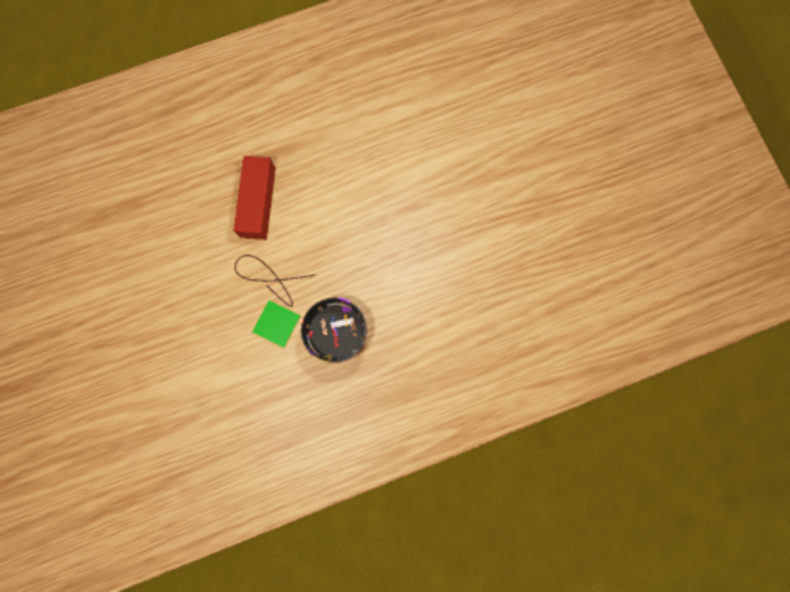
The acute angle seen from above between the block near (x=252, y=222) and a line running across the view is 85°.
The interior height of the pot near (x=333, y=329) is 4.3 cm.
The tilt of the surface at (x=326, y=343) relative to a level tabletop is 0°.
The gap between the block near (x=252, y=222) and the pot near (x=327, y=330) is 14.2 cm.
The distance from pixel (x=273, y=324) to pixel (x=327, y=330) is 8.7 cm.
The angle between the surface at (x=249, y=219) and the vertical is 90°.
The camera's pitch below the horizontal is 81°.
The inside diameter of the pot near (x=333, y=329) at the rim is 9.5 cm.
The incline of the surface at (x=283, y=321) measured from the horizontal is 0°.
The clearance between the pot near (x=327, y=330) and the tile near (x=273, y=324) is 1.8 cm.
